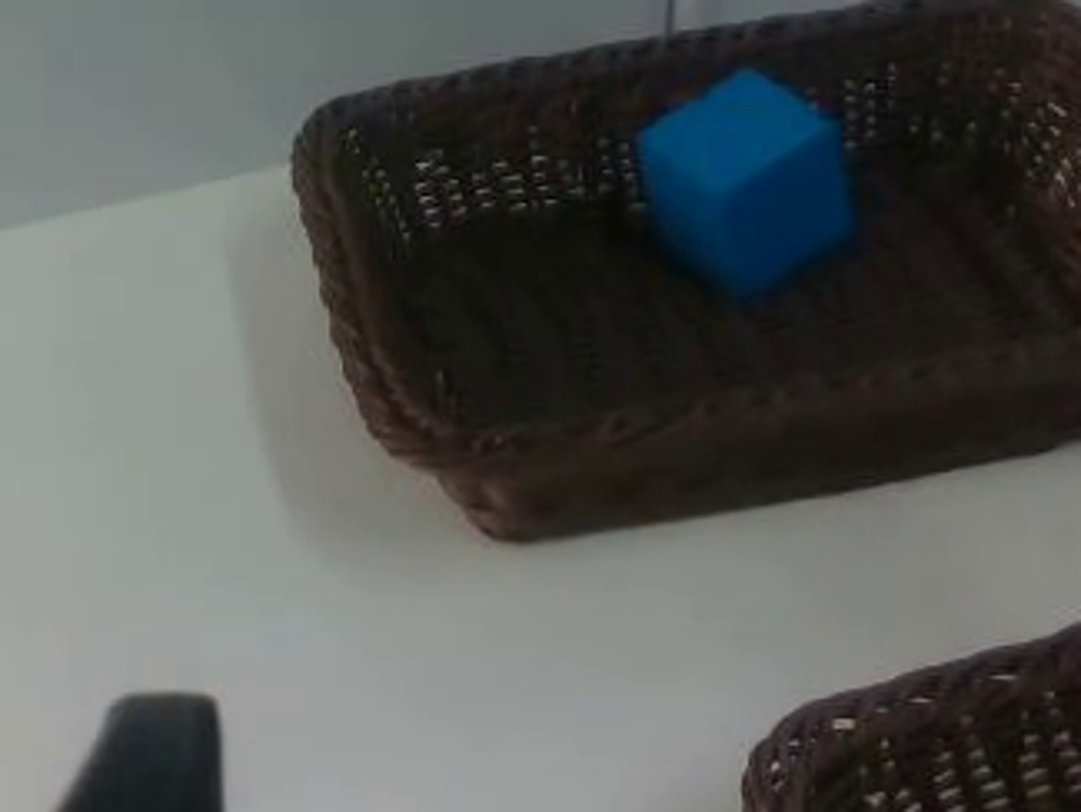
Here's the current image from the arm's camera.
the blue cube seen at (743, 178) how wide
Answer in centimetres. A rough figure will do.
around 7cm
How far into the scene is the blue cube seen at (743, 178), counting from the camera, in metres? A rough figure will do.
around 0.68m
